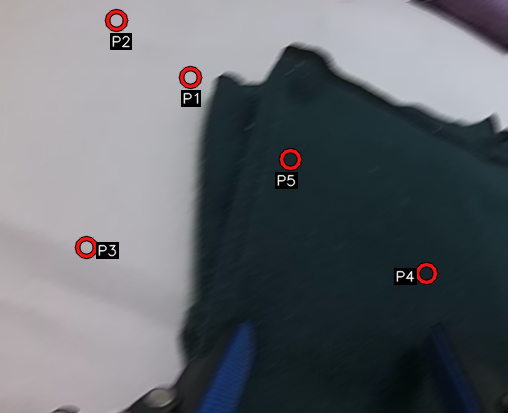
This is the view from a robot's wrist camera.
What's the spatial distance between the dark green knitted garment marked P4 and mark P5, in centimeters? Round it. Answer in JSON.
{"value_cm": 8}

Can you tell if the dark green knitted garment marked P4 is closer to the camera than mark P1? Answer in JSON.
{"value": true}

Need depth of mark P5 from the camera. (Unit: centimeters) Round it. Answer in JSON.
{"value_cm": 17}

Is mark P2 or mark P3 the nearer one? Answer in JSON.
{"value": "mark P3"}

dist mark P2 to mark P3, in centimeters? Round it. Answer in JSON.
{"value_cm": 23}

